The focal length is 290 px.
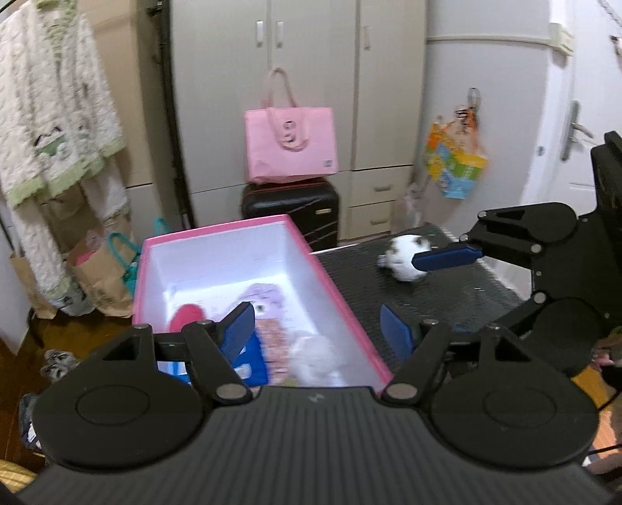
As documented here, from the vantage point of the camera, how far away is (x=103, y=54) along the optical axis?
0.701m

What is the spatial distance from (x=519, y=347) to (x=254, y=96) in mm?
1073

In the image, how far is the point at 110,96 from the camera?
75.0 cm

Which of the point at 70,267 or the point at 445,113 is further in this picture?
the point at 445,113

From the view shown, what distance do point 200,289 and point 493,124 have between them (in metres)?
1.018

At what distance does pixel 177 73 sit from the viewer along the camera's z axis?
801 mm

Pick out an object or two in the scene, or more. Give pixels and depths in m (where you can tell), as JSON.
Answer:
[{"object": "black suitcase", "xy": [290, 210]}, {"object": "tall wardrobe", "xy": [296, 78], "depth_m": 0.955}, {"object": "pink box", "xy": [338, 295]}, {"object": "white-and-brown plush", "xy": [402, 258], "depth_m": 0.429}, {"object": "dark mesh table", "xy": [408, 291]}, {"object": "pink tote bag", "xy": [290, 150], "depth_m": 0.980}]

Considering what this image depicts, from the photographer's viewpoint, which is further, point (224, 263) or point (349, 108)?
point (349, 108)

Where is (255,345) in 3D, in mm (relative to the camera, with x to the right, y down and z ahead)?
(-61, 108, 282)

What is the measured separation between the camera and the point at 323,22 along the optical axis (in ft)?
2.812

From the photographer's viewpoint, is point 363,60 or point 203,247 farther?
point 363,60

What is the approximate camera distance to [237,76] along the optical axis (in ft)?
2.893

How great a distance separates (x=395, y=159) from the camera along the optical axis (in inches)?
51.40

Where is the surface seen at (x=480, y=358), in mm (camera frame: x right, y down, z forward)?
(49, 35, 70)

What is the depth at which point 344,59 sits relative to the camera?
3.172 ft

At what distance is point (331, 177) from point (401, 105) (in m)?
0.462

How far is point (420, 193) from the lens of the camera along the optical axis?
1.357 m

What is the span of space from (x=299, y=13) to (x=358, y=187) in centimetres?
81.5
